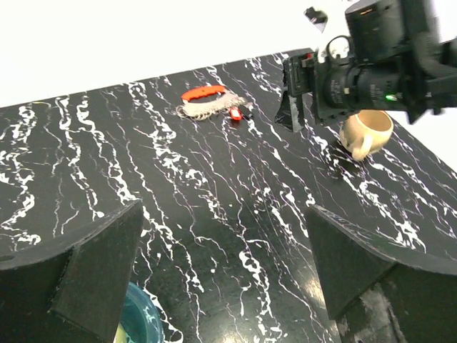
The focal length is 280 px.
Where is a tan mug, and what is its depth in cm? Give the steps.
Pixel: (365, 131)
Edges: (343, 144), (390, 119)
Size in the image = √((390 − 343)² + (144 − 119)²) = 53 px
Physical size ≈ 11.0 cm
Depth = focal length × physical size / size in the image = 280 × 11.0 / 53 = 58.1 cm
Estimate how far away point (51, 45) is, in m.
0.546
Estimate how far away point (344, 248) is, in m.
0.107
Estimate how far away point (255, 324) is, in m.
0.408
